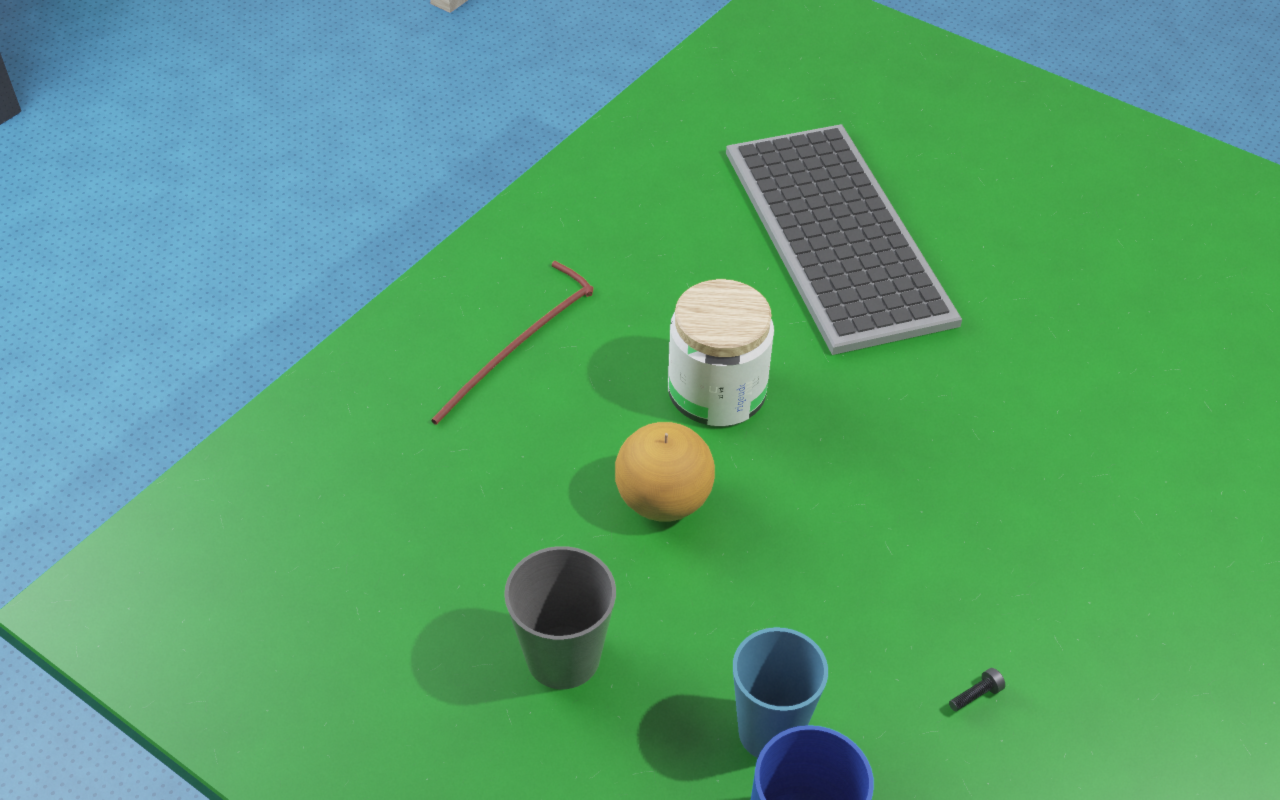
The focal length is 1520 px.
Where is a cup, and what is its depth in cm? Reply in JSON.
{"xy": [561, 608], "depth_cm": 119.3}
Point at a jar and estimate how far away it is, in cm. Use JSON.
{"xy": [720, 352], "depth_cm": 127.8}
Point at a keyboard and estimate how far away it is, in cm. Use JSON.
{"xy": [841, 240], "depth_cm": 148.9}
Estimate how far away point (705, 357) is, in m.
1.287
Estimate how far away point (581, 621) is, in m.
1.198
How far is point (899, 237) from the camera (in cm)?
149.4
